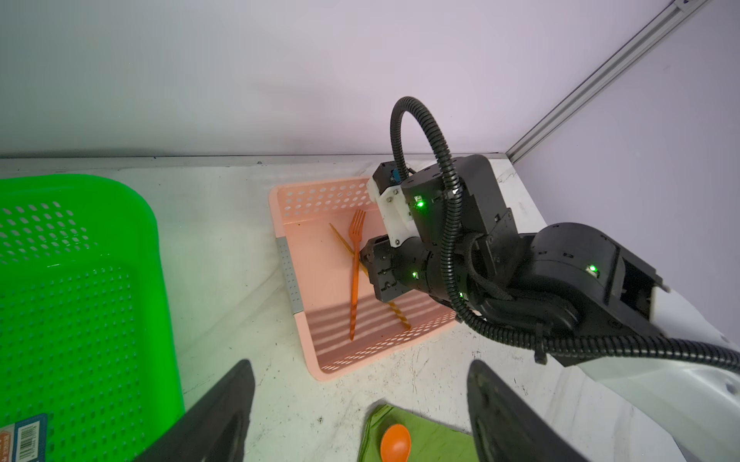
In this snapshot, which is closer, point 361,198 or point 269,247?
point 269,247

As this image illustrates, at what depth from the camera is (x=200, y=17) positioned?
257 mm

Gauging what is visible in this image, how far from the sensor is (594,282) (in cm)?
15.6

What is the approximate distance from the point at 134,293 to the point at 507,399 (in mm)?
363

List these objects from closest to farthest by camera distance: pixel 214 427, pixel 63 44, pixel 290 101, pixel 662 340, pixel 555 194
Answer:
pixel 214 427 → pixel 662 340 → pixel 63 44 → pixel 290 101 → pixel 555 194

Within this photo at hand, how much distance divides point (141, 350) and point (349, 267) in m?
0.249

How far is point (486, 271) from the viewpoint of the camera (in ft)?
0.652

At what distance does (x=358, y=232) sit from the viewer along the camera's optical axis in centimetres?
41.6

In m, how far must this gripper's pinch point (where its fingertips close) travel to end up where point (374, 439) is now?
0.277

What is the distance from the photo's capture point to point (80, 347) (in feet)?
0.831

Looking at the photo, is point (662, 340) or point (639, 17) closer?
point (662, 340)

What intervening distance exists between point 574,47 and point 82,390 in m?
0.812

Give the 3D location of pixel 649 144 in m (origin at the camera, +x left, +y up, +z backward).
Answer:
(-0.554, 0.151, -0.501)

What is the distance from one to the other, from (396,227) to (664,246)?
574 mm

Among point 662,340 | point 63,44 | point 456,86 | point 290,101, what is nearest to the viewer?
point 662,340

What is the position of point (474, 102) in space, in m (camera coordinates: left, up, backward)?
(-0.217, 0.228, -0.506)

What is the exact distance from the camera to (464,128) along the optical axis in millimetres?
570

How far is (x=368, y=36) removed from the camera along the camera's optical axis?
1.069 feet

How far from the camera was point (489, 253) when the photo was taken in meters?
0.194

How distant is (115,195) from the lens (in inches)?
9.44

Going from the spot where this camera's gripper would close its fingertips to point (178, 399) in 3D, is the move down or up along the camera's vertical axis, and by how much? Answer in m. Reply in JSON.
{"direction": "down", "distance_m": 0.068}

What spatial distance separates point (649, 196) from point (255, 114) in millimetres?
734

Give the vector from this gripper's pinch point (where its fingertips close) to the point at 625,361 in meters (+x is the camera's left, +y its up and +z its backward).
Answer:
(-0.153, -0.021, -0.056)

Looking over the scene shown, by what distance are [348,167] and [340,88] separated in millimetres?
131

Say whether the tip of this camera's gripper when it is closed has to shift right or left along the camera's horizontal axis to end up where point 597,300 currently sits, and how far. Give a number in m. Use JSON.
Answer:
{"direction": "right", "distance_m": 0.136}

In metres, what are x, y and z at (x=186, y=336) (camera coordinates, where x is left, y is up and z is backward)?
(0.197, -0.113, -0.289)

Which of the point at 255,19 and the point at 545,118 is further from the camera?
the point at 545,118
